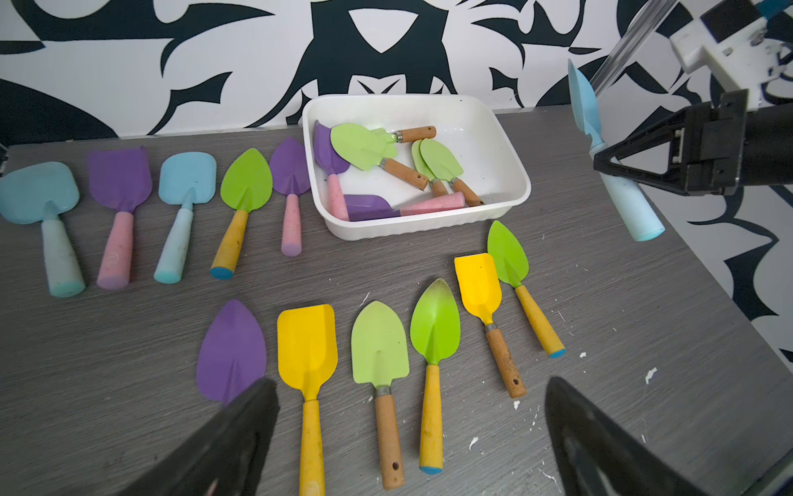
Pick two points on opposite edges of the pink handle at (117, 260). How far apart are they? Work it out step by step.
Actual size ≈ 10.3 cm
Edges: (110, 289), (130, 212)
Apparent size = √((130 − 110)² + (289 − 212)²) = 80 px
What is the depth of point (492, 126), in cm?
52.6
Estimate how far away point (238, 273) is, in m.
0.37
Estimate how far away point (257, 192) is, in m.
0.43
